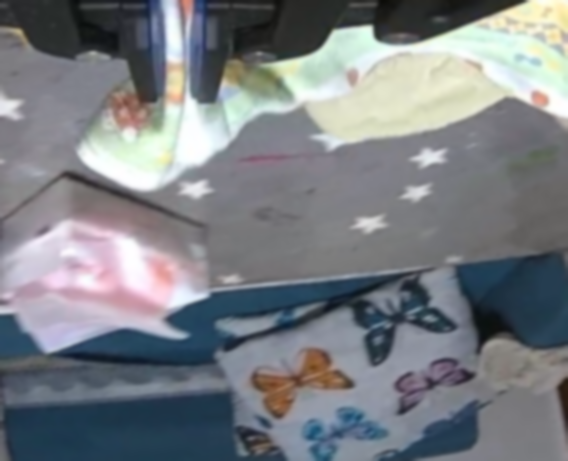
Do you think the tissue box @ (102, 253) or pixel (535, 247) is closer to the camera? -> tissue box @ (102, 253)
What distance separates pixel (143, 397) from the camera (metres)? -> 1.74
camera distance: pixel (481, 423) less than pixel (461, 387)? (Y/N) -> N
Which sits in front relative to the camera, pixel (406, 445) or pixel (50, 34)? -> pixel (50, 34)
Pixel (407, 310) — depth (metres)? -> 1.45
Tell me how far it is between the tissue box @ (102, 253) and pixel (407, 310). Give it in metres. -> 1.16
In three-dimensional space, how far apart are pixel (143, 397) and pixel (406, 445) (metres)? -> 0.74
